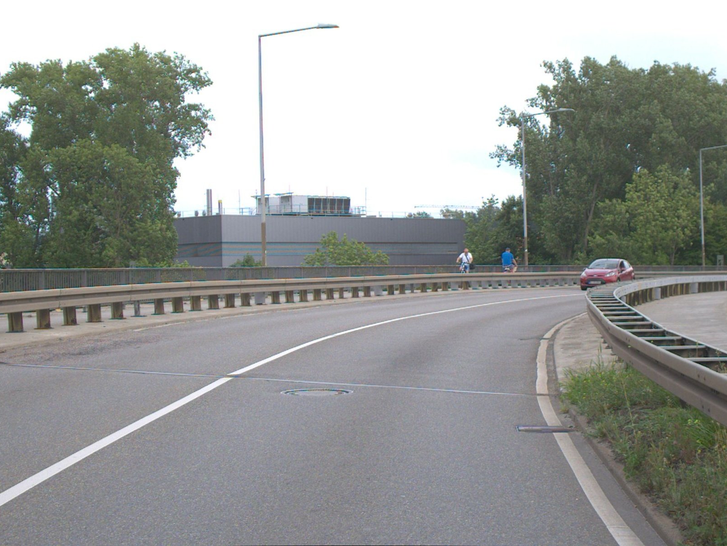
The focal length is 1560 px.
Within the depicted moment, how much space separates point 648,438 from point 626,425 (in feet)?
5.81

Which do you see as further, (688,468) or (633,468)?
(633,468)

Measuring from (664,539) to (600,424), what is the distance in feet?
15.5

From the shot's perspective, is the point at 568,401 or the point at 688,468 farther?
the point at 568,401

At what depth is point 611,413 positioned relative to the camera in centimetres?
1290

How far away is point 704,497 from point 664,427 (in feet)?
10.6

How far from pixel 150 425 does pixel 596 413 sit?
3.93 m

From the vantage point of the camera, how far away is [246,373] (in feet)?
60.4

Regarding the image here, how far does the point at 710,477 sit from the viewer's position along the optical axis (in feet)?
28.9

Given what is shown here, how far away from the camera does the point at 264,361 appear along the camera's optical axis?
19956 millimetres

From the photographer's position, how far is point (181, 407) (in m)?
14.8

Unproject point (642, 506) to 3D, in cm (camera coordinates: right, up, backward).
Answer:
(169, -140, -946)

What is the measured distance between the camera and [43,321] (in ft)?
88.0

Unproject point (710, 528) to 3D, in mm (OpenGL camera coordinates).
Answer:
(1738, -1271, -7824)

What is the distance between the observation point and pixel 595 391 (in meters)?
14.2

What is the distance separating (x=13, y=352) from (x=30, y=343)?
1.64m

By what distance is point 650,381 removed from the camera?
13.3 m

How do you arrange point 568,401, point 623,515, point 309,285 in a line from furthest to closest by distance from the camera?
point 309,285 → point 568,401 → point 623,515

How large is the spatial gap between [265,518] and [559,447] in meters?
4.03

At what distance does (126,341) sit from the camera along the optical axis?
23667 mm

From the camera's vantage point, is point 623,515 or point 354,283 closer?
point 623,515

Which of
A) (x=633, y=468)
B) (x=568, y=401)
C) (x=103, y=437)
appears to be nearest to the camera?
(x=633, y=468)

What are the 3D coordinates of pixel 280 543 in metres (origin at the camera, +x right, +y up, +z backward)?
(-0.44, -1.42, -8.26)
